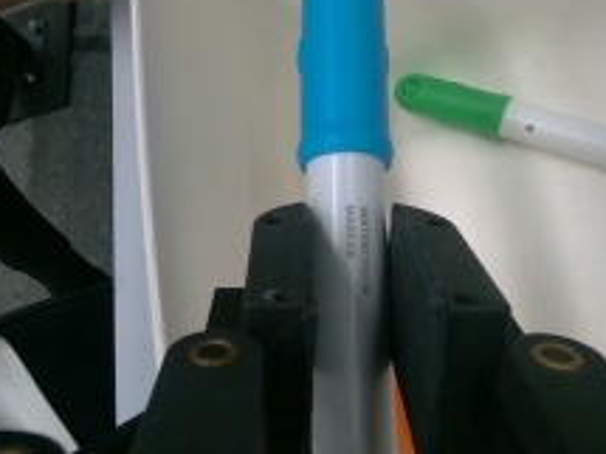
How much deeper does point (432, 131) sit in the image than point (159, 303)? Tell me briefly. I'd say 16.0 centimetres.
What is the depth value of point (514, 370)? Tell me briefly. Looks like 6.8 centimetres.
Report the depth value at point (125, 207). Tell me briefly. About 30.2 centimetres from the camera.
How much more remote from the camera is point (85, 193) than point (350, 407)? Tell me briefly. My estimate is 108.0 centimetres.
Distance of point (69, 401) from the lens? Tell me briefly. It's about 38.3 centimetres away.
